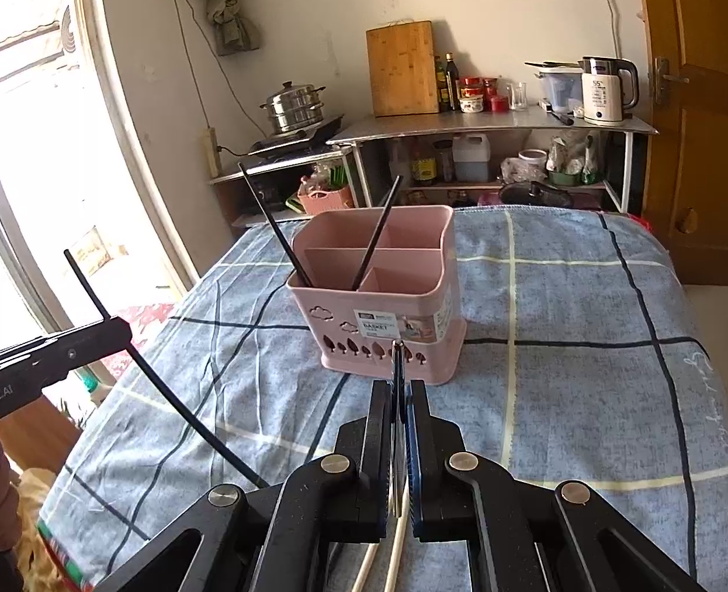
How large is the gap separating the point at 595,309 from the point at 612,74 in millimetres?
1003

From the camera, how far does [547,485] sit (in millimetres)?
222

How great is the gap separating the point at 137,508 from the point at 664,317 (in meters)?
0.61

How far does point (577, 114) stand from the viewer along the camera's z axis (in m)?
0.99

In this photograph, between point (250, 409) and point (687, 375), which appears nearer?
point (687, 375)

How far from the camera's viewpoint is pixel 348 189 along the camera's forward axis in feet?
4.61

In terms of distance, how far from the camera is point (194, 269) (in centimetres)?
155.2

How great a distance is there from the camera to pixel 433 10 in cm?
119.3

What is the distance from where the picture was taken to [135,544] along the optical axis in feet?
0.80

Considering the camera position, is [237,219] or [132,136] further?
[237,219]

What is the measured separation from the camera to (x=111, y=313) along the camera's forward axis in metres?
2.30

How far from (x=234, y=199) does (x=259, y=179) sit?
17.9 cm

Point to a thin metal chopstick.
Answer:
[397, 365]

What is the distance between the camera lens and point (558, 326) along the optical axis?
345mm

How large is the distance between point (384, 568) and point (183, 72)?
1822 mm

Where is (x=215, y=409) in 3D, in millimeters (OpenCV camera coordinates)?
(-171, 128, 372)

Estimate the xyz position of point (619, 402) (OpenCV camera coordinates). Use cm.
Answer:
(22.5, 9.5, 25.1)

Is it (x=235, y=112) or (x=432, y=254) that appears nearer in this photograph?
(x=432, y=254)
